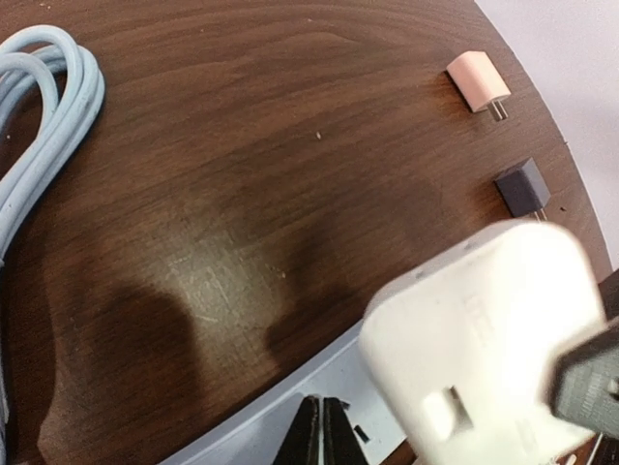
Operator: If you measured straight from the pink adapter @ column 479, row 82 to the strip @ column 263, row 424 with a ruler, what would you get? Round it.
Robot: Approx. 0.25 metres.
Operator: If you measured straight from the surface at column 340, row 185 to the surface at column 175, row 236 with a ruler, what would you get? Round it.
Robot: Approx. 0.08 metres.
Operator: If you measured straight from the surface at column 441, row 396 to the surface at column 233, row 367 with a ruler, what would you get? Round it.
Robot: Approx. 0.08 metres.
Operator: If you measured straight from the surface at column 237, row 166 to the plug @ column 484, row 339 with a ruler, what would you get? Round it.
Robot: Approx. 0.11 metres.
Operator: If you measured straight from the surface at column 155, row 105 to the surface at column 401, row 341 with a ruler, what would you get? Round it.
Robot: Approx. 0.14 metres.
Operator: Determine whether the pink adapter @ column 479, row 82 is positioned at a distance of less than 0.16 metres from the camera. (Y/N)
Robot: N.
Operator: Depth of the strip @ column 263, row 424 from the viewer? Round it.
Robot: Approx. 0.09 metres.
